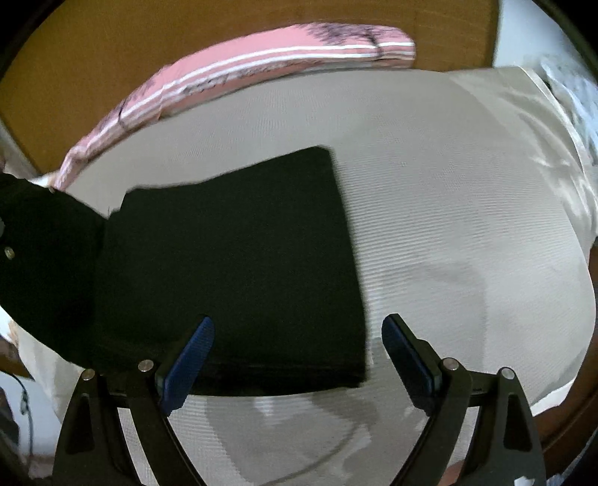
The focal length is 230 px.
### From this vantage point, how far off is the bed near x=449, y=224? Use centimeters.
18.3

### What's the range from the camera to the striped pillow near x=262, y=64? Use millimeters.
329

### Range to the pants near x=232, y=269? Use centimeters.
18.8

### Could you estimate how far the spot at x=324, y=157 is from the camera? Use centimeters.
23.2

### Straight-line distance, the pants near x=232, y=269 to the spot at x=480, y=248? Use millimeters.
228

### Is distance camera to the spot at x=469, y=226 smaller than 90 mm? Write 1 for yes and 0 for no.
0

